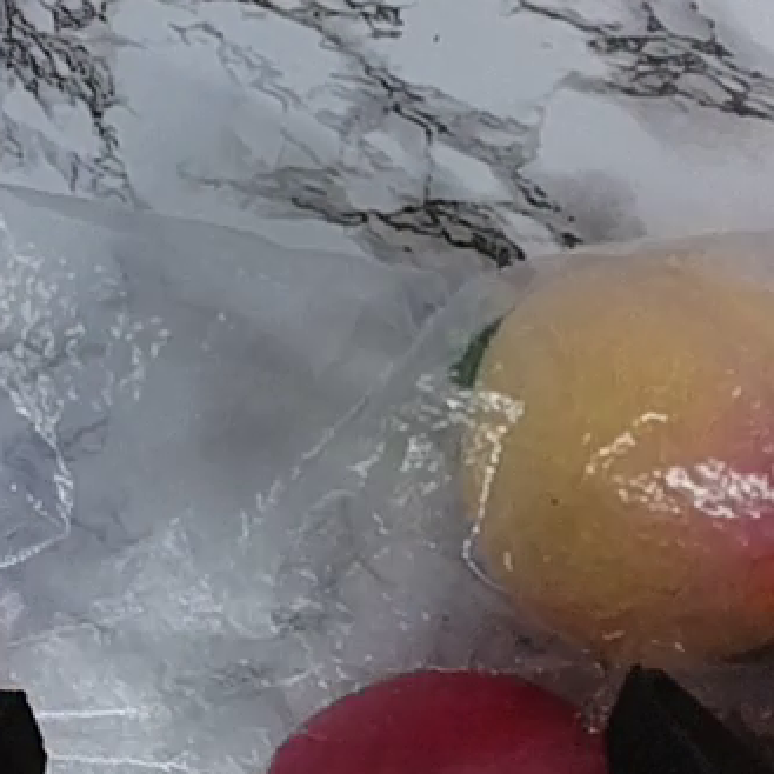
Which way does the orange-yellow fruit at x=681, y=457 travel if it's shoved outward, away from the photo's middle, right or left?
right
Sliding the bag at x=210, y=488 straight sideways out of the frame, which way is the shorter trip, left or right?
left
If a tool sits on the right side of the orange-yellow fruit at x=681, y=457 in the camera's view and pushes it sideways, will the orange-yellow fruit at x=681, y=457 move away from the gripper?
no
